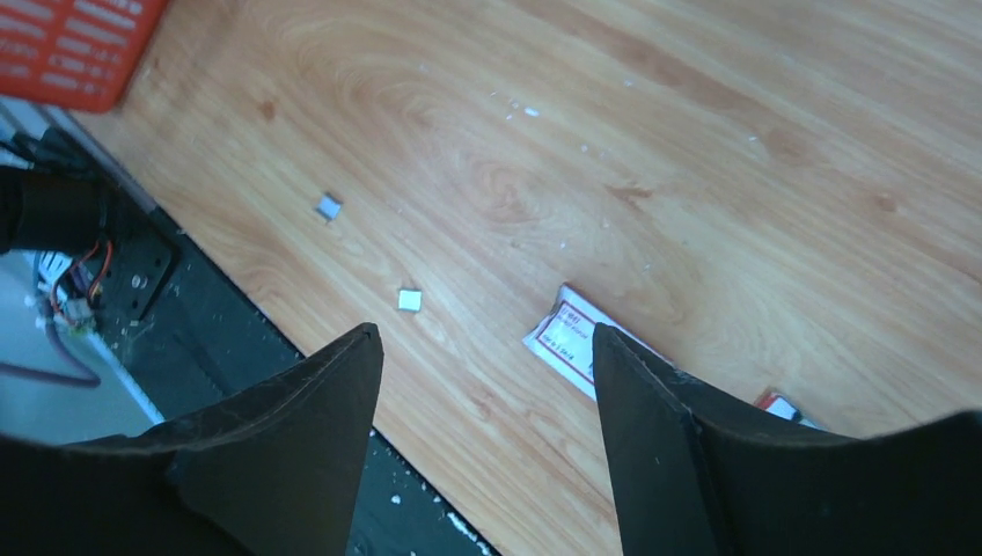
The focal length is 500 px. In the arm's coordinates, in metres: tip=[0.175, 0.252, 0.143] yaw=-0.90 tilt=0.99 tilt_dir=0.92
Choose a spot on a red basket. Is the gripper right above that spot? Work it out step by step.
Red basket: pixel (73, 41)
Spot straight below the gripper: (558, 324)
Error right in the picture: about -0.342 m
Error up in the picture: about 0.203 m
Picture right, in the arm's axes = (cos(yaw), sin(yaw)) = (cos(-0.90), sin(-0.90)) = (0.622, -0.783)
Picture up, in the arm's axes = (-sin(yaw), cos(yaw)) = (0.783, 0.622)
Move = error right * picture right + error up * picture up = -0.342 * (0.622, -0.783) + 0.203 * (0.783, 0.622) = (-0.054, 0.394) m
Target = tip + move = (0.175, 0.252) + (-0.054, 0.394) = (0.121, 0.646) m
Length of the move = sqrt((-0.054)^2 + 0.394^2) = 0.398 m
Lined up (within 0.02 m)? 0.398 >= 0.02, so no
